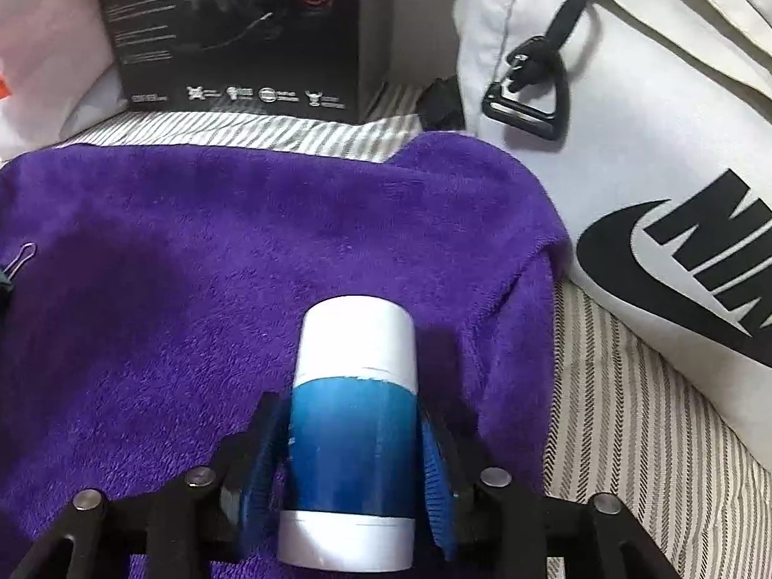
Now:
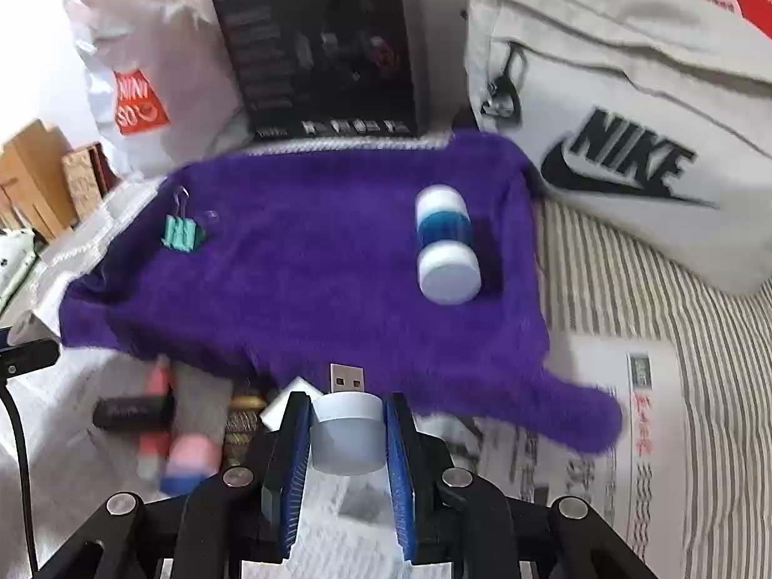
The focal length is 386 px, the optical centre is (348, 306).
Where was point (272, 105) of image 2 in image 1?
[146, 58]
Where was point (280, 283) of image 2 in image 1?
[68, 435]
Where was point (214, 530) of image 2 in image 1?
on the gripper
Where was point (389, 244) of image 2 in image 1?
[250, 383]
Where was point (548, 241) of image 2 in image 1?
[561, 392]
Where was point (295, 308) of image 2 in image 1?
hidden
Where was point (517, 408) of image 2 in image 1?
out of view
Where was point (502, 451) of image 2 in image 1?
out of view
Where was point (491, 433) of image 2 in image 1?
out of view
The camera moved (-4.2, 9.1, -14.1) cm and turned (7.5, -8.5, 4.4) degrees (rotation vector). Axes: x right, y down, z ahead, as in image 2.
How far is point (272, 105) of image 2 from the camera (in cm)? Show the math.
Match in image 1: (146, 58)
Lens distortion: too large to triangulate
Depth by eye: about 40.7 cm
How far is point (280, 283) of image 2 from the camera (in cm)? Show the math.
Match in image 1: (68, 435)
Lens distortion: too large to triangulate
Depth by eye: about 26.5 cm
